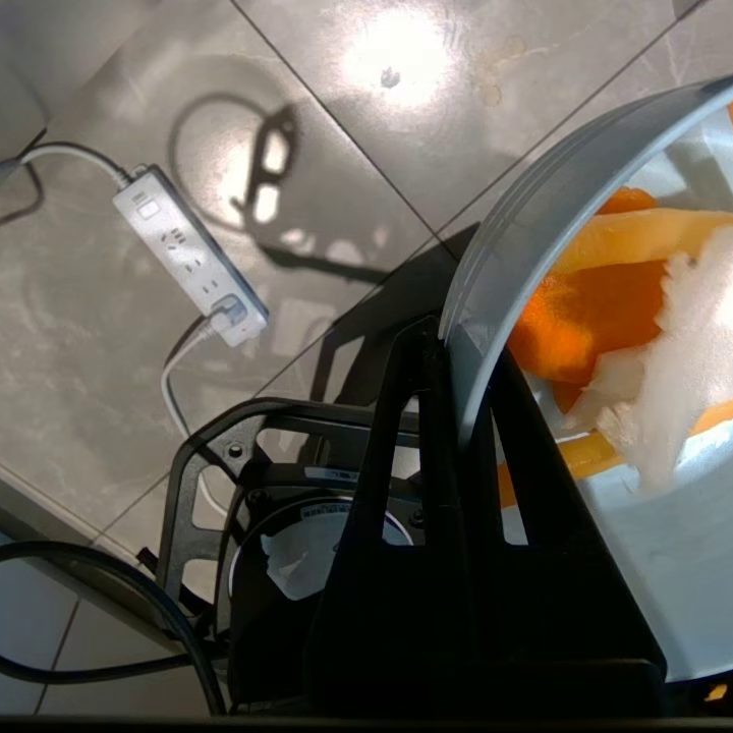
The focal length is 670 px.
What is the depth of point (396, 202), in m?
0.775
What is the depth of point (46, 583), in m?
0.806
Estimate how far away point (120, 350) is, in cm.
80.3
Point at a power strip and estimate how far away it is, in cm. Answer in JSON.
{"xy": [152, 207], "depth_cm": 71.1}
